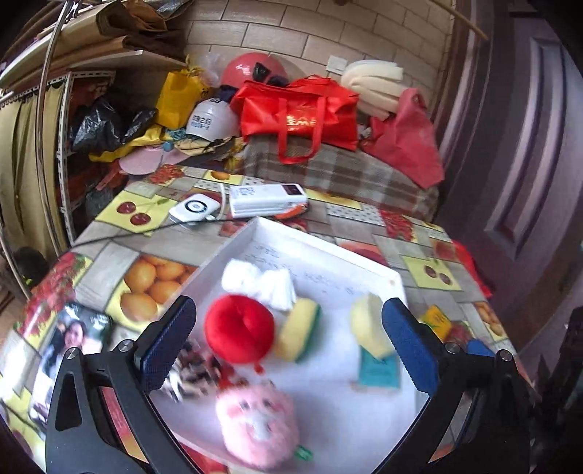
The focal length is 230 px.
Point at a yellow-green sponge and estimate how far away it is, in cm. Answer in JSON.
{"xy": [299, 330], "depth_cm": 19.1}
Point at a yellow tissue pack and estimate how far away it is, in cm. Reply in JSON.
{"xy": [435, 317], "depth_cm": 26.8}
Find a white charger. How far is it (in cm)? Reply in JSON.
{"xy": [195, 210], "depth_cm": 36.2}
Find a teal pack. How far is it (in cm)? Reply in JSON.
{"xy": [379, 370], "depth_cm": 18.2}
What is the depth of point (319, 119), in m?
0.574
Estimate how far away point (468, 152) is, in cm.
59.3
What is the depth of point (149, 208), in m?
0.346
